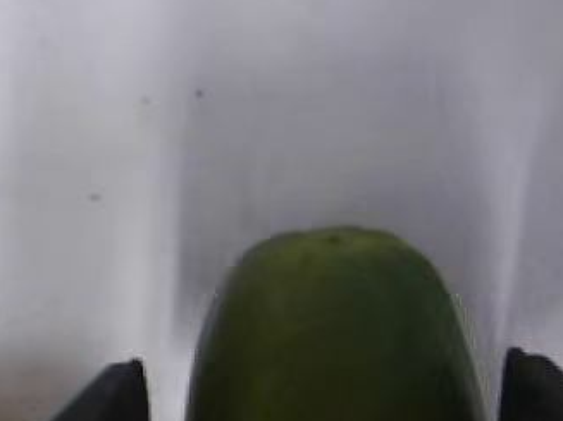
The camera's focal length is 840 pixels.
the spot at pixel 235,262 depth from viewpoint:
14.1 centimeters
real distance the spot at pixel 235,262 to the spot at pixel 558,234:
5.3 centimeters
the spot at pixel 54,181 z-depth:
14.2 centimeters
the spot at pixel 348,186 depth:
13.6 centimeters
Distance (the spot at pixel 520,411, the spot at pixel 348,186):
4.7 centimeters
